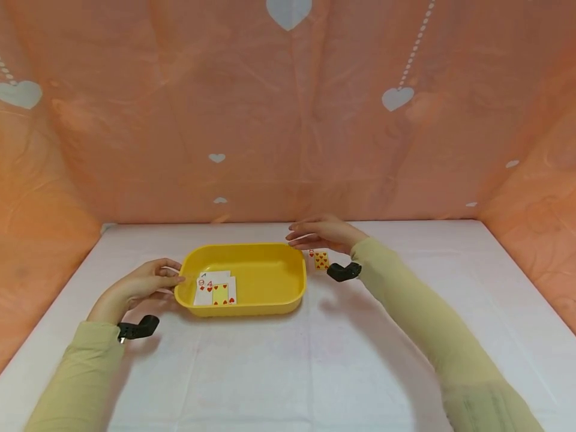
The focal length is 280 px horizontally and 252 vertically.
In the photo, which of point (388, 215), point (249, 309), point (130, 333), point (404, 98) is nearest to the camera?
point (130, 333)

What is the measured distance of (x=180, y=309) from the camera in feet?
1.839

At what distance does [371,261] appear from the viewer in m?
0.440

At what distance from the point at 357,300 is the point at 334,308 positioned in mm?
56

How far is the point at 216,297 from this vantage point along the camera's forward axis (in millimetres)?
585

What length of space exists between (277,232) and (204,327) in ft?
1.154

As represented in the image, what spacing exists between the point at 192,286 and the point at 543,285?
75.0 cm

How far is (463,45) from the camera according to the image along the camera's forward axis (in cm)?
41.4

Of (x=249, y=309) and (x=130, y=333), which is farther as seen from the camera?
(x=249, y=309)

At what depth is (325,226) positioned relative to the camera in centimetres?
50.5

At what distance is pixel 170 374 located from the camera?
47.6 centimetres

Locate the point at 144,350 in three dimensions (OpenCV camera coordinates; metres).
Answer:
(-0.251, 0.261, 0.506)

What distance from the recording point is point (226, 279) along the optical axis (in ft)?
2.017

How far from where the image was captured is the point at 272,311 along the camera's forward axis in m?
0.552

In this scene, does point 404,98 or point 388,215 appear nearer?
point 404,98

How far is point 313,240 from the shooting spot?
1.835 feet

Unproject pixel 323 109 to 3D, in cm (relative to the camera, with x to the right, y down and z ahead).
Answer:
(6.1, -20.5, 48.8)

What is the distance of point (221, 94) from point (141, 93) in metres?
0.124

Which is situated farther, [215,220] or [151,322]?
[215,220]

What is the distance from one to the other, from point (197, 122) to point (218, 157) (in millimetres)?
85

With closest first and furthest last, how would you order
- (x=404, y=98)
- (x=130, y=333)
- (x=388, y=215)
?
1. (x=130, y=333)
2. (x=404, y=98)
3. (x=388, y=215)

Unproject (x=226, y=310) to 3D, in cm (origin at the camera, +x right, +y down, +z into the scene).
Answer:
(-11.8, 20.3, 55.3)

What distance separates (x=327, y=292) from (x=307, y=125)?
377mm
